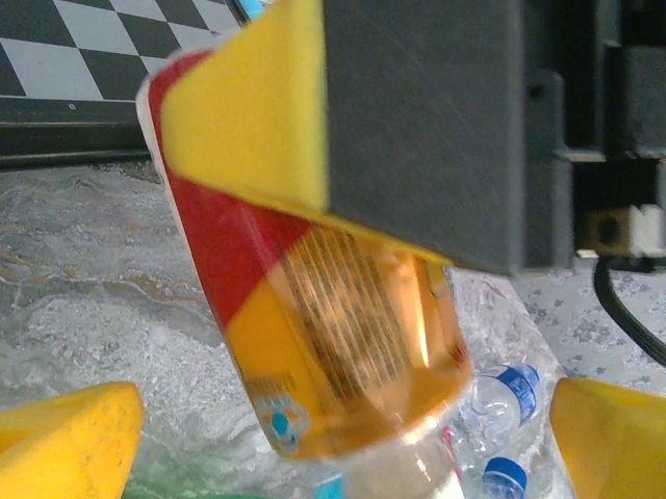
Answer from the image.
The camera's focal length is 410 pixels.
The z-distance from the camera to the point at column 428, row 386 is 3.4 in.
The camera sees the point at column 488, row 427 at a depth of 14.1 in.
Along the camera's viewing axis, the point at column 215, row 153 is 2.7 in out.
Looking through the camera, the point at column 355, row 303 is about 3.2 in away.
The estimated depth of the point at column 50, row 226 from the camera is 9.2 in.
